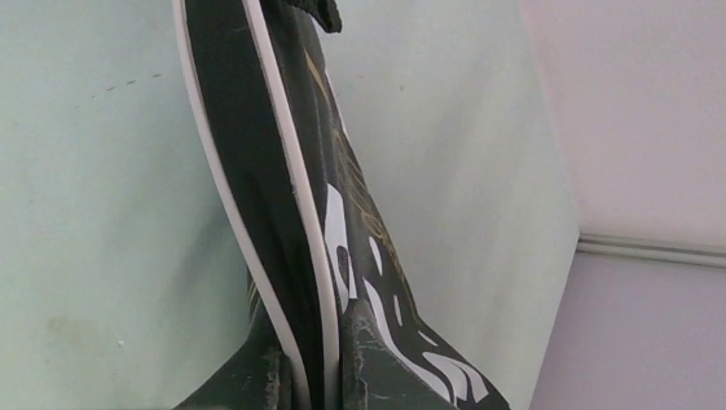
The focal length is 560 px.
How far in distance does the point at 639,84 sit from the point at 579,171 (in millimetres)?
192

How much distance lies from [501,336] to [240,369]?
64.9 centimetres

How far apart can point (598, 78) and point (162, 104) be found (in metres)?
0.603

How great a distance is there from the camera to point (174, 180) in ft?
0.947

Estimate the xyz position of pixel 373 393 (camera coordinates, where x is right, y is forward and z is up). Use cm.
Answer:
(0.2, 8.4, -2.9)

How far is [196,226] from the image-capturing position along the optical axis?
30.2 centimetres

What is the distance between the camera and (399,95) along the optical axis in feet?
1.517

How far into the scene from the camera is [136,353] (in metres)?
0.275

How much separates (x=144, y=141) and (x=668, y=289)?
901mm

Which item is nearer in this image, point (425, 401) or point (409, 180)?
point (425, 401)

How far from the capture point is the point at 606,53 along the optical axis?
69.0 cm

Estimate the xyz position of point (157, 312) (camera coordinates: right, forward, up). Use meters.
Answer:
(-0.108, 0.284, -0.057)

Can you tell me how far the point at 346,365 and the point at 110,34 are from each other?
0.221 m

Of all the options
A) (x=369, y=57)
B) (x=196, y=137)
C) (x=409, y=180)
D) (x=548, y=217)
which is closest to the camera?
(x=196, y=137)

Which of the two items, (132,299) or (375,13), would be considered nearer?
(132,299)

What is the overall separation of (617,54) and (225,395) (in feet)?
2.344

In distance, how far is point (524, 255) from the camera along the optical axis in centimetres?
74.4

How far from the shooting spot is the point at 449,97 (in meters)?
0.534

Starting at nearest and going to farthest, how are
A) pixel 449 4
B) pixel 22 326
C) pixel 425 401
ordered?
pixel 425 401 < pixel 22 326 < pixel 449 4

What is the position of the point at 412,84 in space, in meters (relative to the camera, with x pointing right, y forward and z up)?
(0.040, 0.477, 0.100)

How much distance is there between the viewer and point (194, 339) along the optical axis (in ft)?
1.000

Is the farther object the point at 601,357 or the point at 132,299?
the point at 601,357

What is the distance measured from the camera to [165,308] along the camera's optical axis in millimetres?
288
